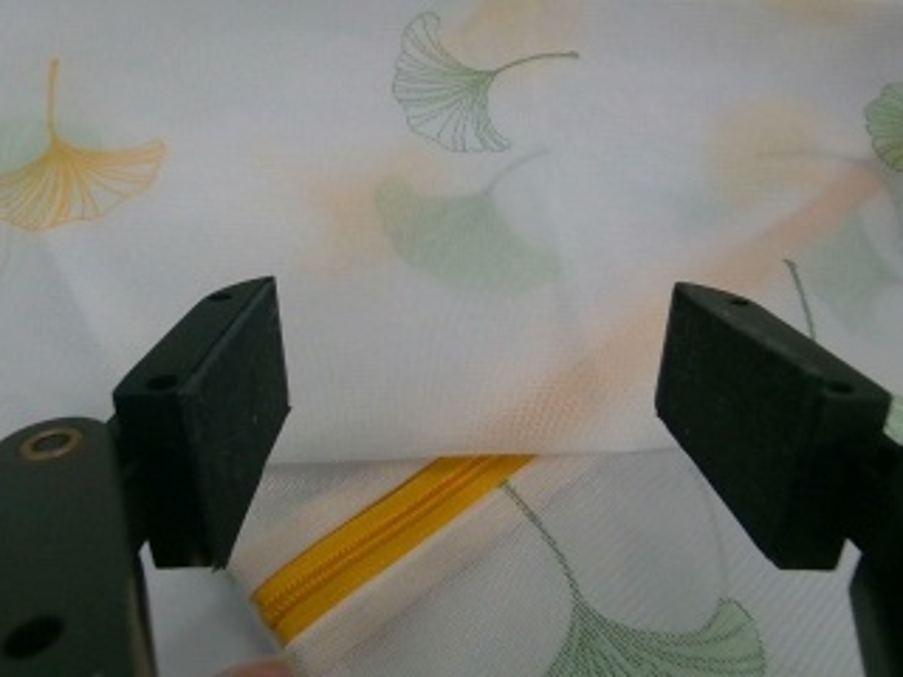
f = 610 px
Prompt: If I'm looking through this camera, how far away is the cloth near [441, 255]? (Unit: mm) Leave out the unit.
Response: 163

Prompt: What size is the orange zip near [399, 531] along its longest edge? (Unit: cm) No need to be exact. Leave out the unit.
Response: 6

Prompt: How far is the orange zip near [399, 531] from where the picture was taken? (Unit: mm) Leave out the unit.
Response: 124

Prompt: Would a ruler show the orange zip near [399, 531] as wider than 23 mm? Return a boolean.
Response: false

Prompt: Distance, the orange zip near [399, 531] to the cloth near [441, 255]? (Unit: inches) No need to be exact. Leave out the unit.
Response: 3

